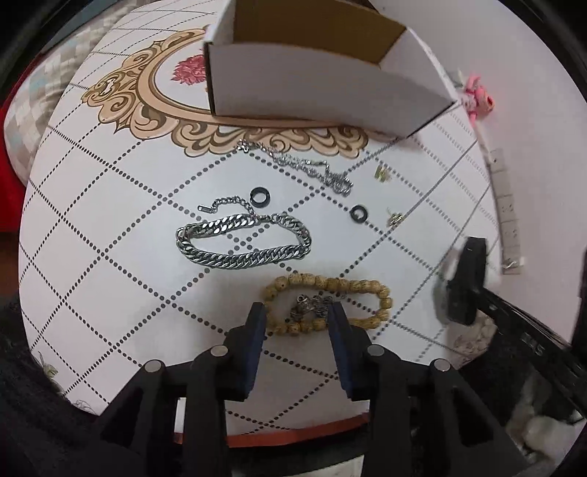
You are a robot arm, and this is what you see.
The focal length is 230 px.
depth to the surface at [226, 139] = 14.2 cm.
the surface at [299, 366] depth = 14.1 cm.
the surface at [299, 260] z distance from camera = 14.7 cm.
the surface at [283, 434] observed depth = 13.2 cm.
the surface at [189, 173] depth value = 13.4 cm.
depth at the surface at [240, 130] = 14.5 cm.
